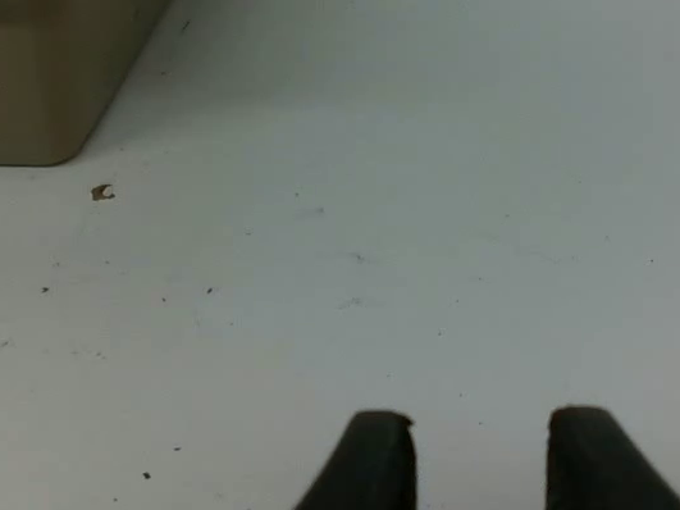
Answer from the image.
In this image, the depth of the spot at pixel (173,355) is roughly 367 millimeters.
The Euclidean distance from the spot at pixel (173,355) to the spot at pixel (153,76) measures 177 millimeters.
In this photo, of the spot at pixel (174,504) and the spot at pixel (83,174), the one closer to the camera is the spot at pixel (174,504).
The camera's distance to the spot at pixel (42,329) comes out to 381 millimeters.
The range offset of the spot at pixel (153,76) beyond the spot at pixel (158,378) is 145 millimeters.
